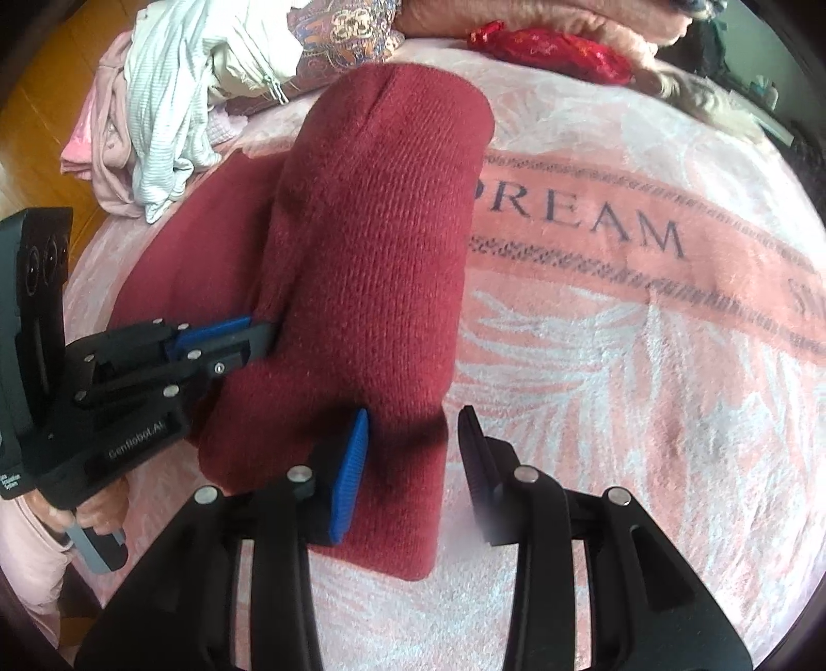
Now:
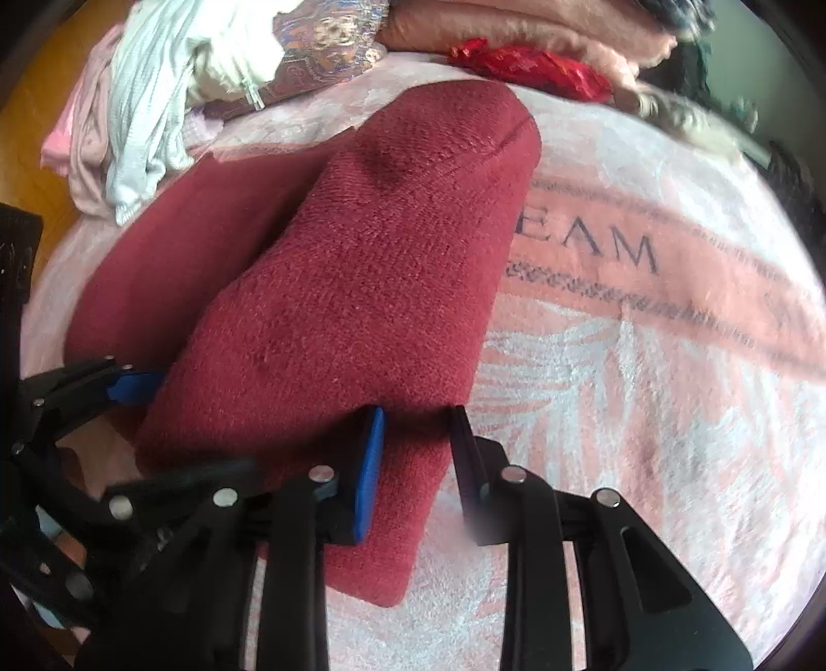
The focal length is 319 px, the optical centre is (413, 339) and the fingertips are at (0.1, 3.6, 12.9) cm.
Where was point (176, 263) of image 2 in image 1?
[219, 258]
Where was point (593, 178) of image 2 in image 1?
[620, 163]
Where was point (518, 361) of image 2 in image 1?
[553, 344]
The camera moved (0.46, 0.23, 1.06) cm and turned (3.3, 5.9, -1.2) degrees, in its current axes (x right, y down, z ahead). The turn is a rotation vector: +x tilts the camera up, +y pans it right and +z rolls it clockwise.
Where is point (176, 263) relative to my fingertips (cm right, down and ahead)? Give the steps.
Match in image 1: (219, 258)
Lens distortion: too large to triangulate
Depth: about 19.3 cm
Right of the camera: about -18.5 cm
Down from the camera: about -5.9 cm
From the fingertips = (right, down, depth) - fingertips = (-18.5, -5.9, 19.3) - (0.1, 3.6, 12.9) = (-18.6, -9.5, 6.4) cm
Between the fingers? no
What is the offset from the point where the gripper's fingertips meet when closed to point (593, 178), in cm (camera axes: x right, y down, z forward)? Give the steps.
Match in image 1: (620, 163)
Lens distortion: too large to triangulate
Depth: about 23.2 cm
Right of the camera: about 16.7 cm
Down from the camera: about -14.8 cm
From the fingertips = (right, down, depth) - fingertips = (16.7, -14.8, 23.2) - (0.1, 3.6, 12.9) = (16.6, -18.4, 10.3) cm
Between the fingers? no
